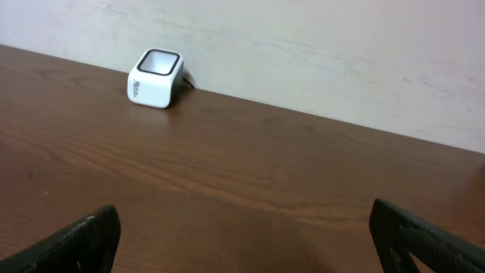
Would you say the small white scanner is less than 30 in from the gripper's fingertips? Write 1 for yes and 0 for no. 1
